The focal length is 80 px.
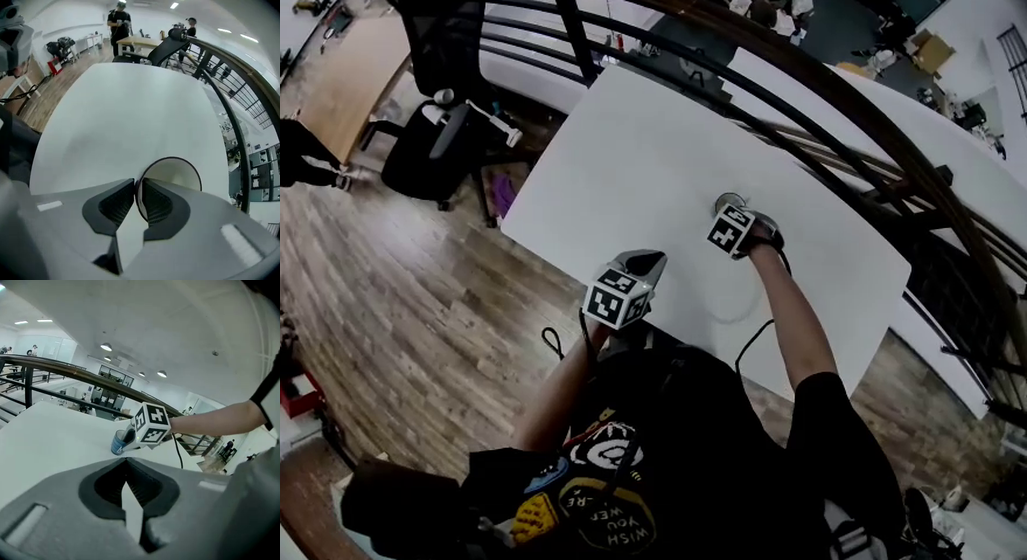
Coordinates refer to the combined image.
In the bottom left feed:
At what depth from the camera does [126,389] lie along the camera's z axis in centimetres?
57.3

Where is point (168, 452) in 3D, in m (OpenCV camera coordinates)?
(0.223, 0.247, 0.607)

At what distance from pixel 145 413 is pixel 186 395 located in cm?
596.3

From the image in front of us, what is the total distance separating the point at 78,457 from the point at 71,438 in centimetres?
10.0

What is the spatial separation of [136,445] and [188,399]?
235.82 inches

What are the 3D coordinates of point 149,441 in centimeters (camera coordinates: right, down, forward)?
(3.1, 6.7, 26.0)

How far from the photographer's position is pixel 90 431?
374 mm

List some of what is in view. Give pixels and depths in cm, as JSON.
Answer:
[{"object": "cup", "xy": [119, 443], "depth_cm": 32.6}]

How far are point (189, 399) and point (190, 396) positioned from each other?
0.632ft

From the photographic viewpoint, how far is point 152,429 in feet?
0.76

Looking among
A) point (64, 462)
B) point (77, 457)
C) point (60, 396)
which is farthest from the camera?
point (60, 396)

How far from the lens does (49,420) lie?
0.26 m

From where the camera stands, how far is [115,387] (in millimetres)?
534

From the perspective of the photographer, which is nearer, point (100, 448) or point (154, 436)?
point (154, 436)

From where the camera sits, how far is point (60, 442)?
0.23m

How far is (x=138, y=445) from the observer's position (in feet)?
0.93

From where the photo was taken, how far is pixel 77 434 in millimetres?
307
